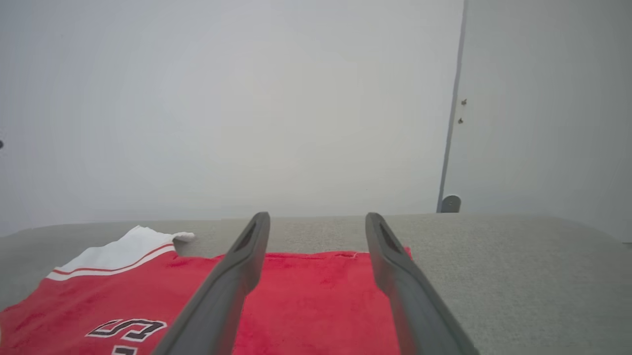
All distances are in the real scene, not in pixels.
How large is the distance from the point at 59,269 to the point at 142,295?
0.163 m

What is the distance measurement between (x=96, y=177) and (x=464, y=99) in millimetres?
869

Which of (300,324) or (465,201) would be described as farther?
(465,201)

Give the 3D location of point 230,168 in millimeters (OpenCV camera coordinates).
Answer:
(-193, -64, 560)

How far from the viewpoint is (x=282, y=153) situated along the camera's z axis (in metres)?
0.532

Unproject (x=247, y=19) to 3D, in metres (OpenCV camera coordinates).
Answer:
(-0.119, -0.316, 0.427)

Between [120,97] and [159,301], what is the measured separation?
1.610 ft

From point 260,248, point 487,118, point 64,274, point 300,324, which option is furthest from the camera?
point 487,118

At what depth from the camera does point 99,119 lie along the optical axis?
0.531 metres

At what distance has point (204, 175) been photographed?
57.3 centimetres

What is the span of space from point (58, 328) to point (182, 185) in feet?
1.358

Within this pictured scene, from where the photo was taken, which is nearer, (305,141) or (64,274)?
(64,274)

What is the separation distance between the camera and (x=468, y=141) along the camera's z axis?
50.2 cm

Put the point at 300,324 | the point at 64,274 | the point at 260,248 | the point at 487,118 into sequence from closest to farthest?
1. the point at 260,248
2. the point at 300,324
3. the point at 64,274
4. the point at 487,118

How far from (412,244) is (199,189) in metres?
0.508

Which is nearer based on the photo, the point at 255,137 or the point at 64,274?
the point at 64,274

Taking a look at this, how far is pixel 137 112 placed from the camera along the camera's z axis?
51.8 cm

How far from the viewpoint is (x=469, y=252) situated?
0.260m

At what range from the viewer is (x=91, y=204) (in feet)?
2.101

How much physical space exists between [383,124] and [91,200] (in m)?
0.769

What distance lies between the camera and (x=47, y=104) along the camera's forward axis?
521 millimetres

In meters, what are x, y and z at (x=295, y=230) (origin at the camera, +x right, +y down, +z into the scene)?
(-0.026, 0.046, 0.328)

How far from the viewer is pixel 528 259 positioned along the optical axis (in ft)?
0.798
